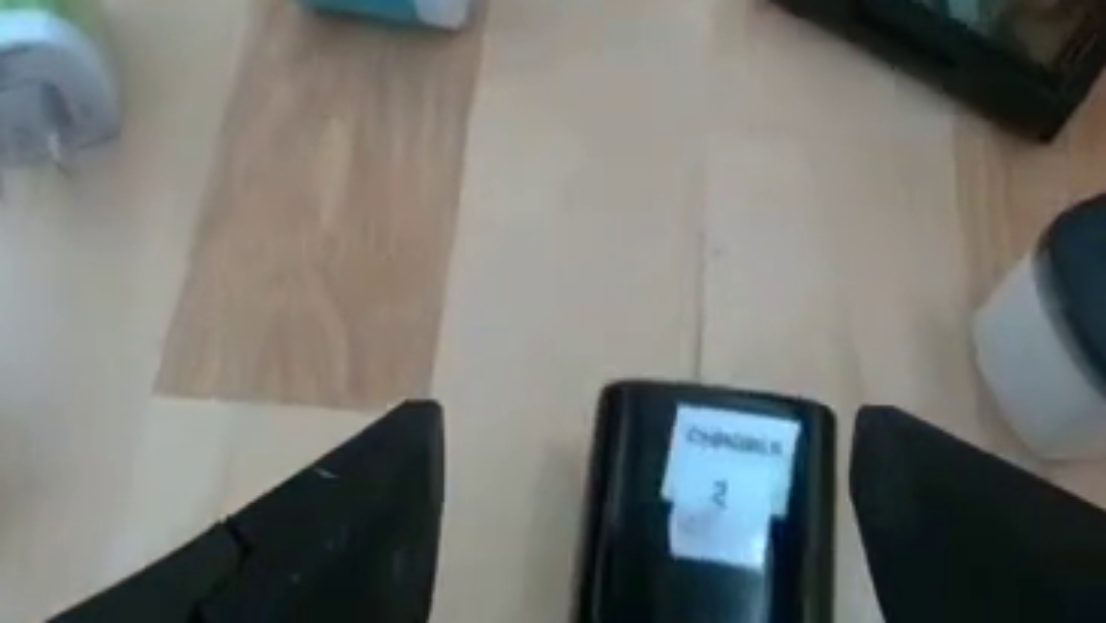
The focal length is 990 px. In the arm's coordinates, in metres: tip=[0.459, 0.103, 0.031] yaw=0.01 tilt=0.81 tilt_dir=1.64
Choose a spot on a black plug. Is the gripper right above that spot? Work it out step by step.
Black plug: at (708, 548)
Going straight down, the gripper lands at: (649, 480)
Error right in the picture ~ 0.007 m
Error up in the picture ~ -0.008 m
Picture right, in the arm's axes = (cos(yaw), sin(yaw)) = (cos(0.01), sin(0.01)) = (1.000, 0.010)
Picture up, in the arm's axes = (-sin(yaw), cos(yaw)) = (-0.010, 1.000)
Move = error right * picture right + error up * picture up = 0.007 * (1.000, 0.010) + (-0.008) * (-0.010, 1.000) = (0.007, -0.008) m
Goal = tip + move = (0.459, 0.103) + (0.007, -0.008) = (0.466, 0.095) m
Distance to move = sqrt(0.007**2 + (-0.008)**2) = 0.011 m
Lined up (within 0.02 m)? 0.011 < 0.02, so yes
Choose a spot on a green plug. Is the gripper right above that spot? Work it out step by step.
Green plug: at (4, 19)
Going straight down, the gripper lands at: (649, 480)
Error right in the picture ~ -0.102 m
Error up in the picture ~ 0.075 m
Picture right, in the arm's axes = (cos(yaw), sin(yaw)) = (cos(0.01), sin(0.01)) = (1.000, 0.010)
Picture up, in the arm's axes = (-sin(yaw), cos(yaw)) = (-0.010, 1.000)
Move = error right * picture right + error up * picture up = -0.102 * (1.000, 0.010) + 0.075 * (-0.010, 1.000) = (-0.103, 0.074) m
Goal = tip + move = (0.459, 0.103) + (-0.103, 0.074) = (0.356, 0.177) m
Distance to move = sqrt((-0.103)**2 + 0.074**2) = 0.127 m
Lined up (within 0.02 m)? 0.127 >= 0.02, so no
